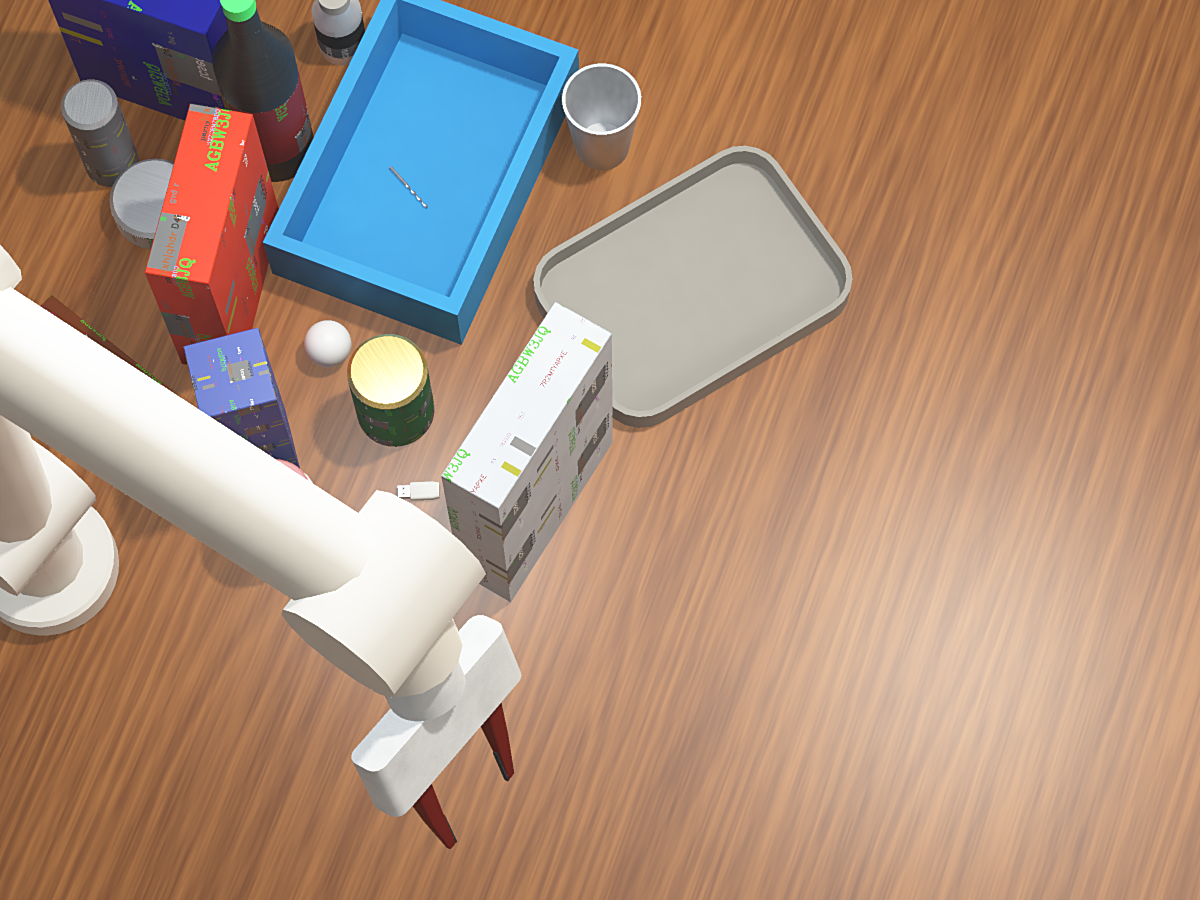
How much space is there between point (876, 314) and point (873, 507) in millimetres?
196

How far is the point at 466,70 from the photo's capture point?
108.41 inches

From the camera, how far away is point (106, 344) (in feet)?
8.598

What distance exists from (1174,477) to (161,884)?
1.012 meters

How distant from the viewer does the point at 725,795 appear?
2.508 meters

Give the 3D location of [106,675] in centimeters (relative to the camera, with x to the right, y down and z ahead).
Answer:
(-45.5, 20.8, 255.0)

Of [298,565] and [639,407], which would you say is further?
[639,407]

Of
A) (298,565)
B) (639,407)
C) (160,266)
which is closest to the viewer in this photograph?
(298,565)

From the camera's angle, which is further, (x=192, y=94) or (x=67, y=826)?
(x=192, y=94)

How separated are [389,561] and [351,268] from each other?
2.379 feet

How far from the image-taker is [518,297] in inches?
105.28

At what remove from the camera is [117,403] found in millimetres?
1865

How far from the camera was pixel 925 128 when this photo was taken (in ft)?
8.963

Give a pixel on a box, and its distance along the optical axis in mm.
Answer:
(241, 391), 2418 mm

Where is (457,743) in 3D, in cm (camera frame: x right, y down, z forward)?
(-10.7, 22.0, 207.4)

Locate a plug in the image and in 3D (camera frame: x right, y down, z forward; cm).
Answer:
(419,491), at (-17.0, 3.9, 260.0)

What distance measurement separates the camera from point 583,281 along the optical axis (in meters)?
2.676

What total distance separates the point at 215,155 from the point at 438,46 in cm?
36.3

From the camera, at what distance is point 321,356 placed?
8.584ft
